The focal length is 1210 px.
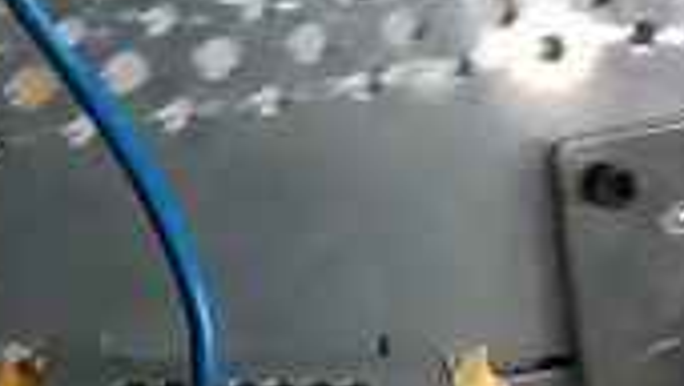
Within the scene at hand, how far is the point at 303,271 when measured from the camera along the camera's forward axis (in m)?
0.263

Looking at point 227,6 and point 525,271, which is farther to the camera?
point 525,271

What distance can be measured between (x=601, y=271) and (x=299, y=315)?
67 millimetres

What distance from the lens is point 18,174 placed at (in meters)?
0.248

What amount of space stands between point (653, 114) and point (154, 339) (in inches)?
4.67

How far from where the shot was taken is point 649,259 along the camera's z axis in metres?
0.272

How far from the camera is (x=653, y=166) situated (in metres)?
0.269

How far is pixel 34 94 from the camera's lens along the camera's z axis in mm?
247

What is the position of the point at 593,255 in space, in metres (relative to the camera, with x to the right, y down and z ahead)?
(0.054, 0.014, 0.271)

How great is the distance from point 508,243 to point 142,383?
0.163m

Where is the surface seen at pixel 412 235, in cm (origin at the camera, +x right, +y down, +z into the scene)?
(1.5, 0.9, 26.6)

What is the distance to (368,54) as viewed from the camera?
258mm

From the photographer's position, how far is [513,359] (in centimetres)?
27.5

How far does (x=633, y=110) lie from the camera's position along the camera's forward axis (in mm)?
271

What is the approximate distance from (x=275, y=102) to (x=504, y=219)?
0.186ft

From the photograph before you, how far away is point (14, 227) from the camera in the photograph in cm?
25.0

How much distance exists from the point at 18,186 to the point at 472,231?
99 mm

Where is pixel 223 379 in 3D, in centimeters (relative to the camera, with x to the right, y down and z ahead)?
(-1.2, 1.9, 11.9)
